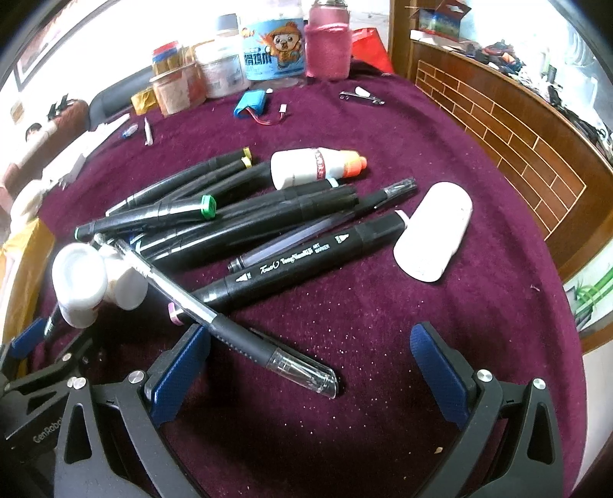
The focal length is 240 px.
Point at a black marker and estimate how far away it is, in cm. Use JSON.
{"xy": [292, 267], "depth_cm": 11.8}
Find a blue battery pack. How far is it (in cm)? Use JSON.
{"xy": [254, 99], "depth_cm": 24.4}
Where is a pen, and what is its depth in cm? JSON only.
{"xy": [263, 351], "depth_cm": 9.4}
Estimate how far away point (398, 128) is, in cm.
21.6
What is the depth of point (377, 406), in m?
0.091
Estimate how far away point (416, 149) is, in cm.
19.3
